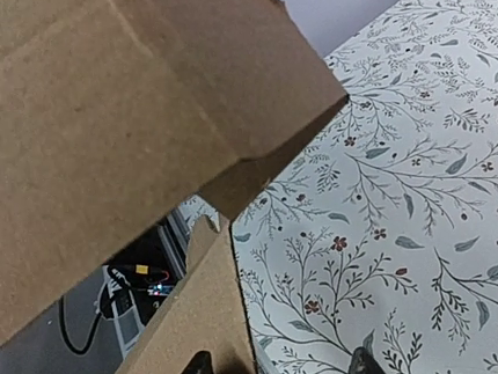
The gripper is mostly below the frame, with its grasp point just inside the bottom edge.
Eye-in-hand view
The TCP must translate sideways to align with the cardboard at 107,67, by 2.8 cm left.
